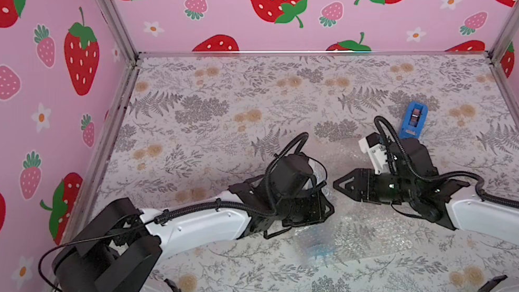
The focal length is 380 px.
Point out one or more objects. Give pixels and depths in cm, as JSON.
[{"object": "blue plastic wine glass", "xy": [315, 246], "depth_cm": 78.2}]
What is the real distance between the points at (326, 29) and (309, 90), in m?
0.208
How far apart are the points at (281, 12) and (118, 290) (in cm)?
88.1
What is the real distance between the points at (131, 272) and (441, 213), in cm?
48.7
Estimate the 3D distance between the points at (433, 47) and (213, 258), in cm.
92.7
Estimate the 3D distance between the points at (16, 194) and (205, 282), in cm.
42.2
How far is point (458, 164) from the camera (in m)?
0.990
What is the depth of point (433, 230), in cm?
87.6
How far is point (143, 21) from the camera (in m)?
1.173
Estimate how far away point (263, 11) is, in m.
1.155
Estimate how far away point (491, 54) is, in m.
1.268
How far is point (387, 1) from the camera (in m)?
1.133
